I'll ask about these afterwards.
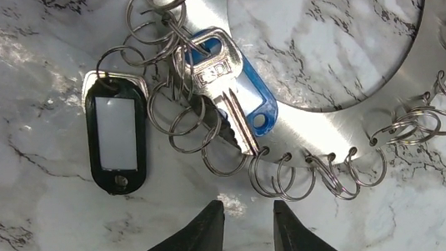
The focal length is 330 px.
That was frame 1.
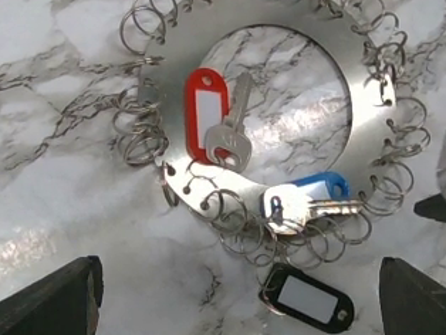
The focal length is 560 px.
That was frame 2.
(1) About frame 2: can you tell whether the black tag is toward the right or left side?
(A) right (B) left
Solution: A
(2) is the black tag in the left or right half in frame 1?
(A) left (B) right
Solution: A
